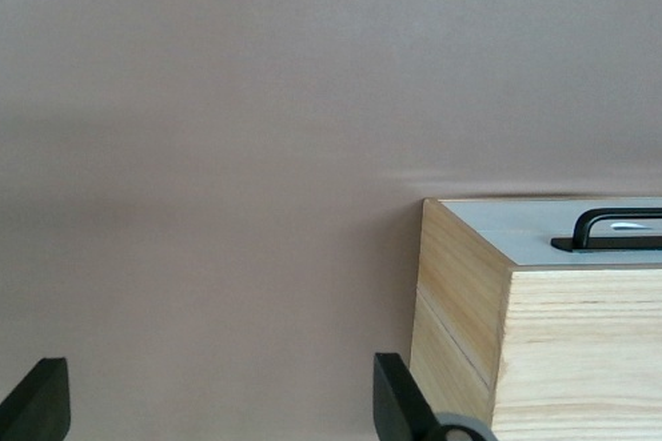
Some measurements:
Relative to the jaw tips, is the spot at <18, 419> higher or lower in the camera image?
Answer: lower
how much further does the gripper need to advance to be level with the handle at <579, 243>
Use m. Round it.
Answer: roughly 0.28 metres
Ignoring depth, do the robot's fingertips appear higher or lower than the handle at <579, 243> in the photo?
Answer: lower
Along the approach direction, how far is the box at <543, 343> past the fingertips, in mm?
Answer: roughly 239 millimetres
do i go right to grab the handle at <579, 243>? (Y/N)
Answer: Y
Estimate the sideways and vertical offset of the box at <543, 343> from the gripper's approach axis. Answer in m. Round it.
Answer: 0.24 metres to the right / 0.10 metres down
